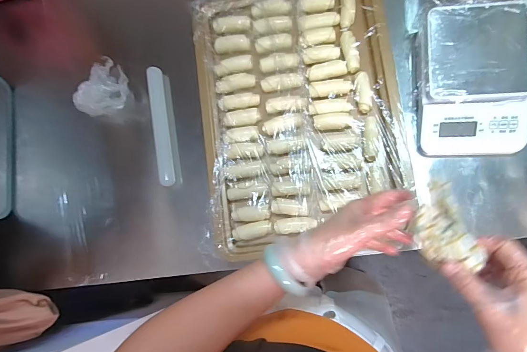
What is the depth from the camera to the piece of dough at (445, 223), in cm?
31.5
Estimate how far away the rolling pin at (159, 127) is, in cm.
57.1
